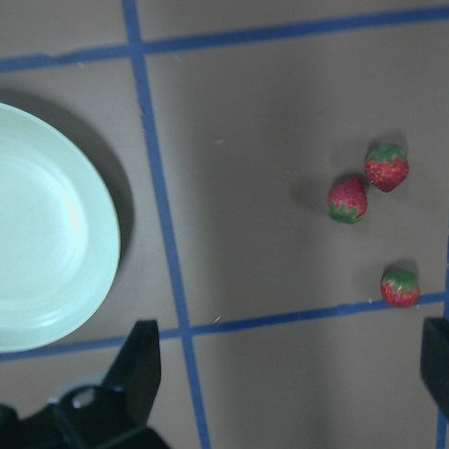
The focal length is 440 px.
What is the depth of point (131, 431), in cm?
8.0
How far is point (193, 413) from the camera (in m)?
0.42
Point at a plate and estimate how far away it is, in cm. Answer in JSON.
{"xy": [36, 229], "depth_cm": 34.1}
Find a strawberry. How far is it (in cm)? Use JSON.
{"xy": [386, 166], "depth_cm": 31.7}
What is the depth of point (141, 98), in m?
0.32
